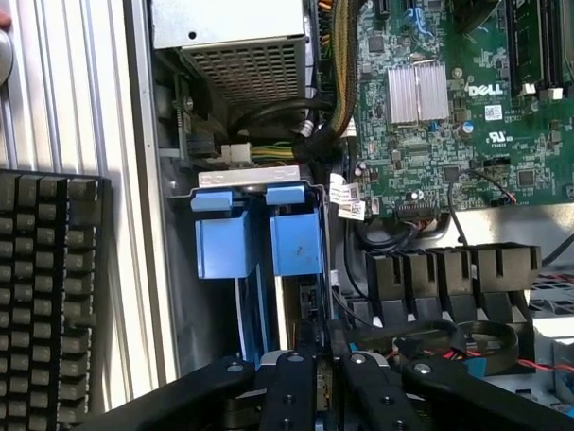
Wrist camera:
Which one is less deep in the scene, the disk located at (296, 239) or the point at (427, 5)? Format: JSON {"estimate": "disk located at (296, 239)"}
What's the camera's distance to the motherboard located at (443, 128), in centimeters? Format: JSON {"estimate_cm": 29.2}
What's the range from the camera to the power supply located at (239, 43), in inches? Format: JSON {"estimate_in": 6.0}
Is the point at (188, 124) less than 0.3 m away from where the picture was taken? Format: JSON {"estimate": true}
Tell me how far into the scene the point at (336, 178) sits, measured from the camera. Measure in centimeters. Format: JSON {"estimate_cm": 24.2}
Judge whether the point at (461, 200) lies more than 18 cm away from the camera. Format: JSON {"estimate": true}
